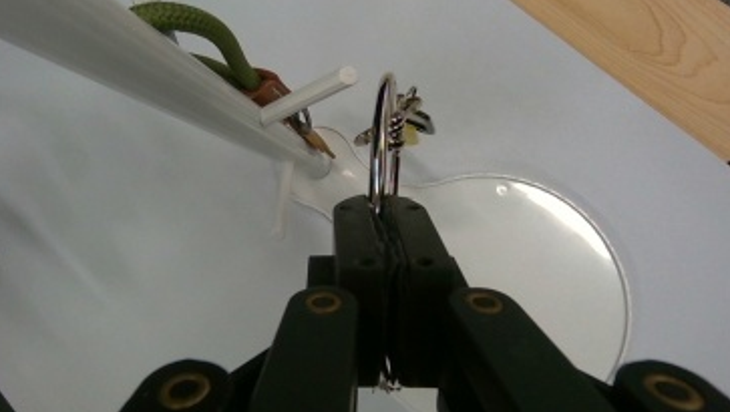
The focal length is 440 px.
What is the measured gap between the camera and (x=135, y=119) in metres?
0.343

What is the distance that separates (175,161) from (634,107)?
0.323 metres

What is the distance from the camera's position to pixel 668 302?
27.5cm

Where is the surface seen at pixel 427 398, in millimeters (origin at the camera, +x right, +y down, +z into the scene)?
(40, 125, 285)

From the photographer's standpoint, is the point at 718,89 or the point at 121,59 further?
the point at 718,89

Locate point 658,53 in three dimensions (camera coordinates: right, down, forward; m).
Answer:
(0.195, -0.102, 0.302)

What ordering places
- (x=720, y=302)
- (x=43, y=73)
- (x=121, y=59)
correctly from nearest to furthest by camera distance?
(x=121, y=59) → (x=720, y=302) → (x=43, y=73)

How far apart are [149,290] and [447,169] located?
24.5 cm

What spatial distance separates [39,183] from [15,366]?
0.518 ft

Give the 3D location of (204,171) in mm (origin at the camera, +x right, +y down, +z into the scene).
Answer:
(-125, -26, 331)

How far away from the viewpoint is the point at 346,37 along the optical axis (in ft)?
1.042

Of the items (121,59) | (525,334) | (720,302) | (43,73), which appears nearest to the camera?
(525,334)

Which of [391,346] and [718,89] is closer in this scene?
[391,346]

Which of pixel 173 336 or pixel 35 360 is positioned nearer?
pixel 173 336

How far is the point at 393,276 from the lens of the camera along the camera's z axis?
0.283 feet

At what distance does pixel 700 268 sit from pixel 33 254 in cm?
49.1

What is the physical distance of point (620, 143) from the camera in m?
0.283

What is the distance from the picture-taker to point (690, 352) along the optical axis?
0.272m

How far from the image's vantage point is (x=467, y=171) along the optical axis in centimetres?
29.8

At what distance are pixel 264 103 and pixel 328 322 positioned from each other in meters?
0.137

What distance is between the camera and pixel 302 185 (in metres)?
0.305

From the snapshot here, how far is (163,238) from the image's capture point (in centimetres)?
33.4

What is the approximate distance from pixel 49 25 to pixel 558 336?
0.292 m
